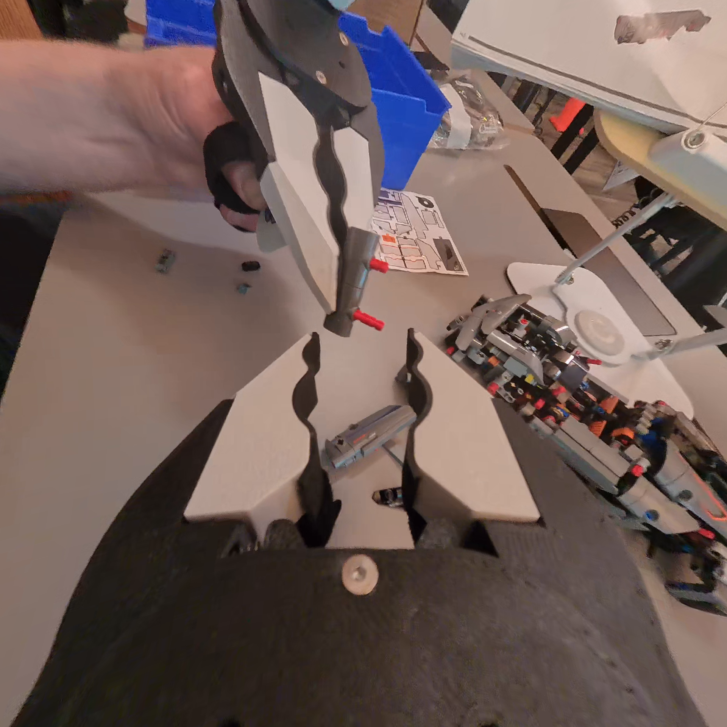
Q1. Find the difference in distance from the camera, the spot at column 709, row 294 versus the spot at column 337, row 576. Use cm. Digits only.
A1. 62.4

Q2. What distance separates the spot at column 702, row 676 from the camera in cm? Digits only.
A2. 20.7

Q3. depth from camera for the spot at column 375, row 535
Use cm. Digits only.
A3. 19.7

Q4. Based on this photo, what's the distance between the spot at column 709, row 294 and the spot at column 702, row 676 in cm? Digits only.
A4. 79.7

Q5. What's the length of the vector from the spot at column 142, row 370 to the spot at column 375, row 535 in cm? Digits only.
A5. 19.2

